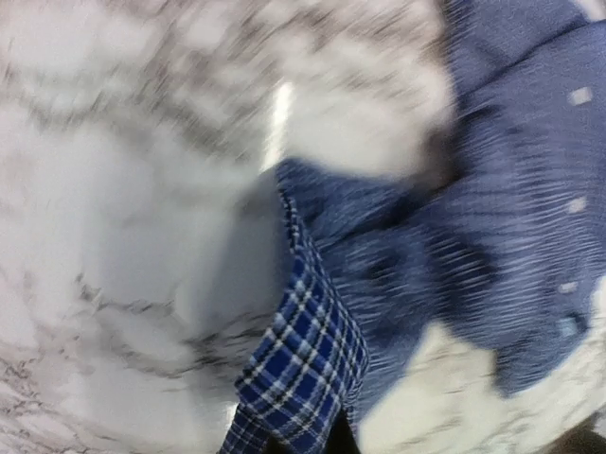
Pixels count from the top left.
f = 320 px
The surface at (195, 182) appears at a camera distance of 152 millimetres.
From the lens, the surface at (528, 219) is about 186 millimetres away.
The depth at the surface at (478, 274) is 184 millimetres.
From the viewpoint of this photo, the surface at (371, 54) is 173 millimetres away.
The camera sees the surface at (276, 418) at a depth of 70 millimetres.
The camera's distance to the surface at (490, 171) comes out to 179 millimetres.
